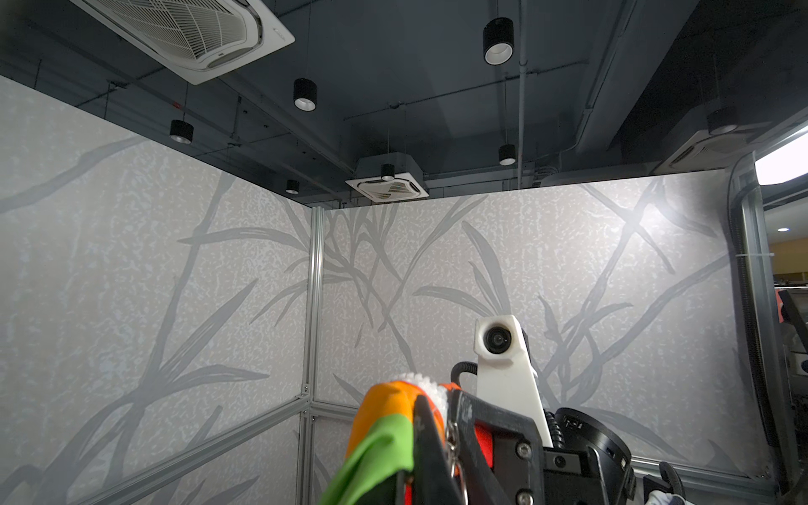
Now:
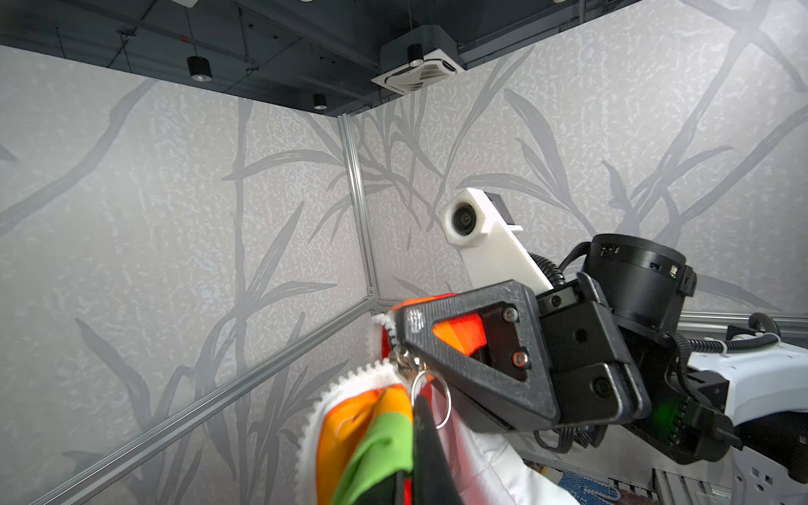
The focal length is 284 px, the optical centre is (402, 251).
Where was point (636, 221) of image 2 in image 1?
[566, 354]
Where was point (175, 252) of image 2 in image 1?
[89, 310]
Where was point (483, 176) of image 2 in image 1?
[438, 289]
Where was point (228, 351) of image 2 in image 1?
[104, 449]
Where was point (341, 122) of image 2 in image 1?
[315, 212]
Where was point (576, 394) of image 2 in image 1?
moved
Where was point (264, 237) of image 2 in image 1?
[203, 309]
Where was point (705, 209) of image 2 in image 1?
[618, 353]
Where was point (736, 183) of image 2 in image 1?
[638, 335]
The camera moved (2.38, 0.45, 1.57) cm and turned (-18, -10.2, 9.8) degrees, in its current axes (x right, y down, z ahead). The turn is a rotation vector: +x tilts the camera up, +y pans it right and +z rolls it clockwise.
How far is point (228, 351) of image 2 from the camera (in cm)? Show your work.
Same point in image 1: (104, 449)
Lens distortion: small, but non-square pixels can throw off triangulation
Depth ≈ 58.9 cm
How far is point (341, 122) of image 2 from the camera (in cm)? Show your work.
Same point in image 1: (315, 212)
Lens distortion: small
Corrected for the turn = (315, 212) rotated by (18, 10.2, -9.8) degrees = (349, 130)
Disparity in x = 349 − 341 = 8 px, too small to triangulate
Depth ≈ 87.5 cm
